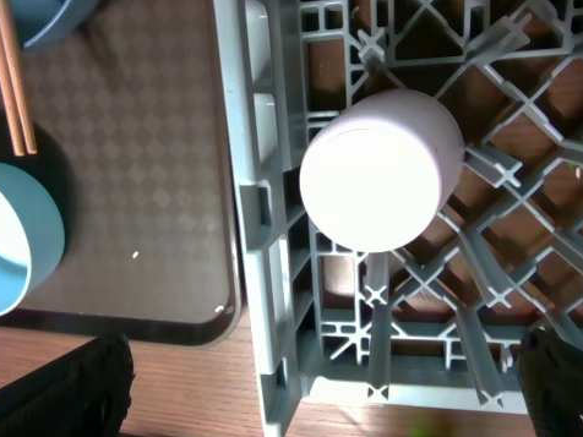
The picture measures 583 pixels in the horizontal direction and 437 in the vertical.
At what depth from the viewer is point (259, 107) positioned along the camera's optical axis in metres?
0.20

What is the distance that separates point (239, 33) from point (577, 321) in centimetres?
26.3

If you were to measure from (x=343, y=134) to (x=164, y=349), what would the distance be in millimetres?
268

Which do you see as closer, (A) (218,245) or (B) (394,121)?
(B) (394,121)

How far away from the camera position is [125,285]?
1.071ft

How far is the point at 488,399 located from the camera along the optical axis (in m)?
0.18

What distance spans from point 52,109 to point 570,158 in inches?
13.34

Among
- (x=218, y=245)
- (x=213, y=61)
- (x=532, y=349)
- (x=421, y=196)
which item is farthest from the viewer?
(x=218, y=245)

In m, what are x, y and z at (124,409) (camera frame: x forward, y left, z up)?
(0.097, 0.040, -0.046)

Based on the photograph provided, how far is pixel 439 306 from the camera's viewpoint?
266 mm

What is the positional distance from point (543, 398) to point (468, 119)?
0.18 m

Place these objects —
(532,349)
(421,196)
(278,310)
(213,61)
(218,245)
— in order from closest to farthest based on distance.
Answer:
(532,349)
(421,196)
(278,310)
(213,61)
(218,245)

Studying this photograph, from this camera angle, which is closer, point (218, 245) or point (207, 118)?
point (207, 118)

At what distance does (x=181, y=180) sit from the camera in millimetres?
288

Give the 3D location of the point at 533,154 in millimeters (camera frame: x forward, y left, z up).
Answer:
(226, -143, 38)

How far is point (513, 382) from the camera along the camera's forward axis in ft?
0.80

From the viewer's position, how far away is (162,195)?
0.30 metres

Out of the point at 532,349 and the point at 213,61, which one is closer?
the point at 532,349

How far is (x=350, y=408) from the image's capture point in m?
0.31

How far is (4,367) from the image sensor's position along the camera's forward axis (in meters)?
0.39

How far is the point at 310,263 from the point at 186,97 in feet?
0.46

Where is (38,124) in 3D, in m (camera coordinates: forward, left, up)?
(0.305, 0.187, 0.070)

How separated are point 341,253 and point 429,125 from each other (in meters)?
0.12
